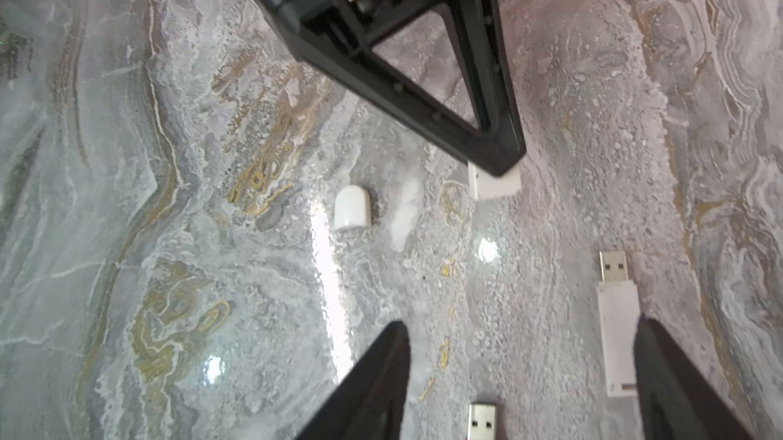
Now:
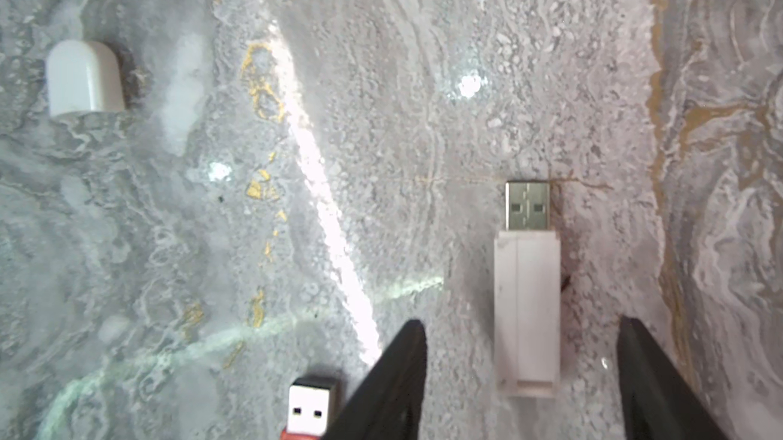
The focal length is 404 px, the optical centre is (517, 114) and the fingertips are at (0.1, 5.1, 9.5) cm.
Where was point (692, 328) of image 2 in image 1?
[728, 346]
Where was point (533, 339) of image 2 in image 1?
[619, 355]
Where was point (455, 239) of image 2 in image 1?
[570, 294]
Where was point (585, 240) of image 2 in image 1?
[650, 289]
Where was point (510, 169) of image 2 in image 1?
[599, 246]
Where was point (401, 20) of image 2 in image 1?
[530, 164]
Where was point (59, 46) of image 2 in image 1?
[344, 189]
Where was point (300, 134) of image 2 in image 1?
[473, 233]
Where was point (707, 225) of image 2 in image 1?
[722, 273]
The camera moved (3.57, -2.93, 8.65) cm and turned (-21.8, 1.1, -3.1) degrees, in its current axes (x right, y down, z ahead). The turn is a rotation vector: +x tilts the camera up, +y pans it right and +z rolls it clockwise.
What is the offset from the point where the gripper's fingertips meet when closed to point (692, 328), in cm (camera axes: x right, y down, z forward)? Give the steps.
Match in image 1: (728, 346)
Lens distortion: small
With the camera's turn undone = (728, 346) rotated by (21.8, -1.1, 3.1) degrees = (685, 179)
Shift in y = 179 − 328 = -149 px
Pixels from centre = 179 − 114 = 65 px
Depth = (focal length × move down − pixels from centre × move ahead) / shift = (404 × (-2.93) − 65 × 8.65) / (-149) = (-1183.72 − 562.25) / (-149) = -1745.97 / (-149) = 11.7 cm
Right of the camera ≈ 5.1 cm
Down from the camera ≈ 5.8 cm
Offset = (right, down, depth) − fingertips = (5.1, 5.8, 11.7) − (0.1, 5.1, 9.5) = (5.0, 0.7, 2.2) cm
Would the fingertips close on that exact spot? no
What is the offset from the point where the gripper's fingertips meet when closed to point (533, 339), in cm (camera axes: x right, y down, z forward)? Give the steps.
Match in image 1: (619, 355)
Lens distortion: small
With the camera's turn undone = (619, 355) rotated by (21.8, -1.1, 3.1) degrees = (590, 182)
Shift in y = 182 − 339 = -157 px
Pixels from centre = 182 − 114 = 68 px
Depth = (focal length × move down − pixels from centre × move ahead) / shift = (404 × (-2.93) − 68 × 8.65) / (-157) = (-1183.72 − 588.2) / (-157) = -1771.92 / (-157) = 11.3 cm
Right of the camera ≈ 0.4 cm
Down from the camera ≈ 5.9 cm
Offset = (right, down, depth) − fingertips = (0.4, 5.9, 11.3) − (0.1, 5.1, 9.5) = (0.3, 0.8, 1.8) cm
Would the fingertips close on that exact spot? maybe
